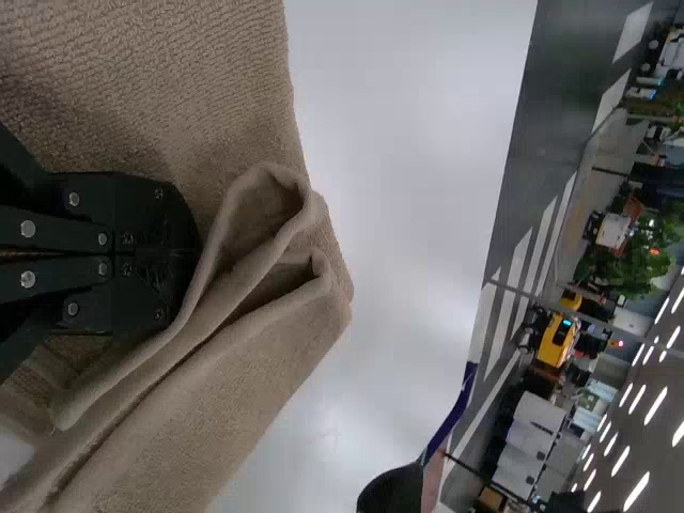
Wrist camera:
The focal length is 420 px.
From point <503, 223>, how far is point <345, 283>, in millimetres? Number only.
3800

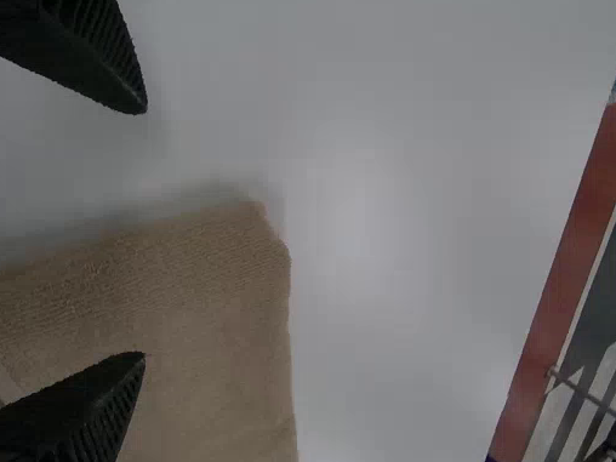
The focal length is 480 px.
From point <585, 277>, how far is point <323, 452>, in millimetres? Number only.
3120

